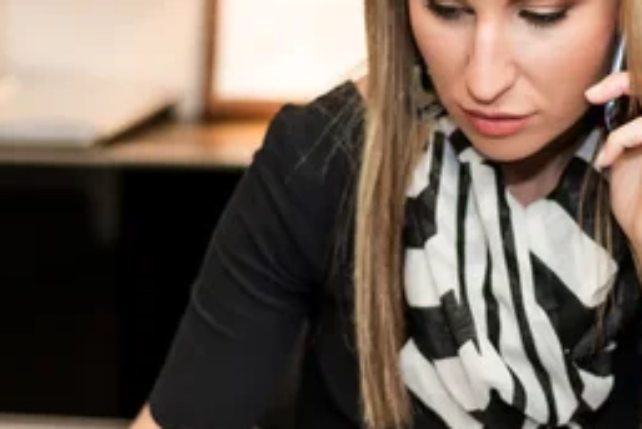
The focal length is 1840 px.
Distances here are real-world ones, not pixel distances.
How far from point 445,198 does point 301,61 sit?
1.27 meters

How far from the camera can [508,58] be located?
1.34 metres

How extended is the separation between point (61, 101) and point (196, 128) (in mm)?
208

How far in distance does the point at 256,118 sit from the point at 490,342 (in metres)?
1.34

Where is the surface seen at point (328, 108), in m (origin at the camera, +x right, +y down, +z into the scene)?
(0.01, -0.09, 1.57)

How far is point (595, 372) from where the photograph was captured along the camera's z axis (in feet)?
4.94

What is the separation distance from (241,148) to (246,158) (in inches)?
3.1

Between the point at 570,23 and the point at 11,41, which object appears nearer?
the point at 570,23

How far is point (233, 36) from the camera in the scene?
2.83 m

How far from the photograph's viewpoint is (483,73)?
1.33 meters

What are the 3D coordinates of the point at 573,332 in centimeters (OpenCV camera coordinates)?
(21, 10, 151)

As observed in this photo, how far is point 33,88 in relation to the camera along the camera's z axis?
2.81 meters

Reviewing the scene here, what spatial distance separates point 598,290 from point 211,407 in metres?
0.33

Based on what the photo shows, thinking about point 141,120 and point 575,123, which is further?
point 141,120

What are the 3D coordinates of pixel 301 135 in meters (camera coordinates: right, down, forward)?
(-0.02, -0.07, 1.55)

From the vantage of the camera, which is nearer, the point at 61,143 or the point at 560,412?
the point at 560,412

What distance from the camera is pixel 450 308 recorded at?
1534 millimetres

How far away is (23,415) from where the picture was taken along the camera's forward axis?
8.76 ft

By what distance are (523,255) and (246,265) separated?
0.23 meters

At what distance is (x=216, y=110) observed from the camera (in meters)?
2.83

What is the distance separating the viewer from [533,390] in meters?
1.52
